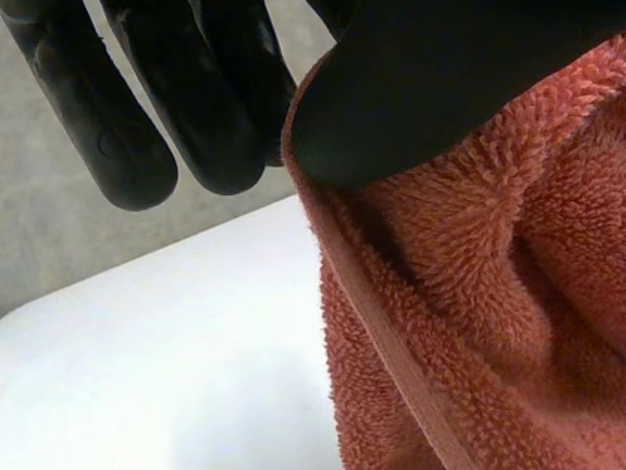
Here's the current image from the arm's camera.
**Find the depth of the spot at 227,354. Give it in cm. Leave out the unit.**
46.1

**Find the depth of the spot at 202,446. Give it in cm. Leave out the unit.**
37.7

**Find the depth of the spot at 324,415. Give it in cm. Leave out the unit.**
36.6

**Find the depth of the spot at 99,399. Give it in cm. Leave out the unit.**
46.5

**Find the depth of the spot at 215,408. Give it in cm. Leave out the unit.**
40.7

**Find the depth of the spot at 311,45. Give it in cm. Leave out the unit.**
67.3

